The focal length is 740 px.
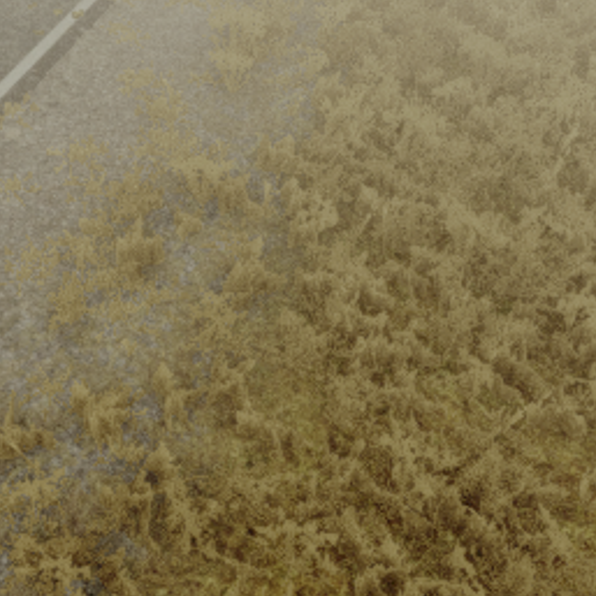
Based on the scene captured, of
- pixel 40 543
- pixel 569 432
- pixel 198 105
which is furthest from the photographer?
pixel 198 105

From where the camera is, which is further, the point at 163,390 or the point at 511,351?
the point at 511,351

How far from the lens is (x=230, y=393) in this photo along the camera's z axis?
5987 millimetres

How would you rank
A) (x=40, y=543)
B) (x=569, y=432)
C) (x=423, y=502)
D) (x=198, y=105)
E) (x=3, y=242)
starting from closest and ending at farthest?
(x=40, y=543) → (x=423, y=502) → (x=569, y=432) → (x=3, y=242) → (x=198, y=105)

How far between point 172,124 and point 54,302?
104 inches

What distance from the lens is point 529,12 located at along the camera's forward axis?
9.41 meters

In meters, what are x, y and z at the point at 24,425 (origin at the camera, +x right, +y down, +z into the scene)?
(-2.11, 0.97, 5.59)

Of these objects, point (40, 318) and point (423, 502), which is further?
point (40, 318)

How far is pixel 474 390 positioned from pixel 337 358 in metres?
1.07

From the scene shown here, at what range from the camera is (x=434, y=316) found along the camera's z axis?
6202mm

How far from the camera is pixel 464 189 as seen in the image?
23.8 feet

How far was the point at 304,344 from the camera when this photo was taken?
5.88 metres

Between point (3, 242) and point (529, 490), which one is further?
point (3, 242)

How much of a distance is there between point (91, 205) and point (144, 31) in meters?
3.34

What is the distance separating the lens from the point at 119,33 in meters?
9.17

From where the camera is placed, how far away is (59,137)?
7769 millimetres

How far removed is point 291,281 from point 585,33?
4845mm

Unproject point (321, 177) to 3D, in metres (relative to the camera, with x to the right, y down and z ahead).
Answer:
(0.19, -1.20, 7.31)

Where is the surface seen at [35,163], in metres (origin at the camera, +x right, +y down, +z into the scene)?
(-2.81, -1.43, 7.48)

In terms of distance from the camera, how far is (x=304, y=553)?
5.07 m

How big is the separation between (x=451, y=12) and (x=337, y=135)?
3.45m

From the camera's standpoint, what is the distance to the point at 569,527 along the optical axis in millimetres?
5685

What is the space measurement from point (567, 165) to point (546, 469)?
138 inches
